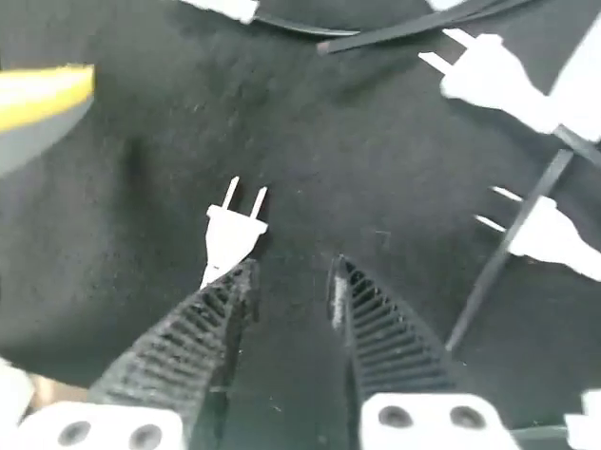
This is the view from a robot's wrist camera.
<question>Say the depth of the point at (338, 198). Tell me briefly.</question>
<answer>From the viewpoint of this photo, the point at (338, 198) is 18 centimetres away.</answer>
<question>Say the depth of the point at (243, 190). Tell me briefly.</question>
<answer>From the viewpoint of this photo, the point at (243, 190) is 19 centimetres away.</answer>
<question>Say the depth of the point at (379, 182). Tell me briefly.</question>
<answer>From the viewpoint of this photo, the point at (379, 182) is 18 centimetres away.</answer>
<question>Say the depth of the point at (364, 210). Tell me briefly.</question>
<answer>From the viewpoint of this photo, the point at (364, 210) is 18 centimetres away.</answer>
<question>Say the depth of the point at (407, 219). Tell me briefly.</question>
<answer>From the viewpoint of this photo, the point at (407, 219) is 18 centimetres away.</answer>
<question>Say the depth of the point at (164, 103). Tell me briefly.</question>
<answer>From the viewpoint of this photo, the point at (164, 103) is 19 centimetres away.</answer>
